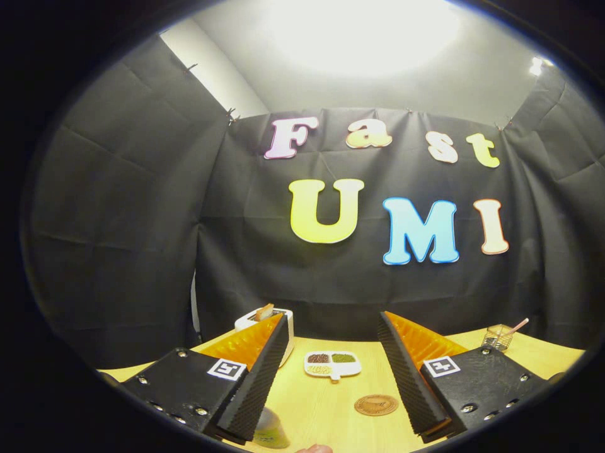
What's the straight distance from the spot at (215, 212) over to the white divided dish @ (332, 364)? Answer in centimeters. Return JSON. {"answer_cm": 84.7}
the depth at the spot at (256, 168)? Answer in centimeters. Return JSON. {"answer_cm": 94.2}
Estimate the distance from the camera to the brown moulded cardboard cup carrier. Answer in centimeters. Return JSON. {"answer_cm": null}
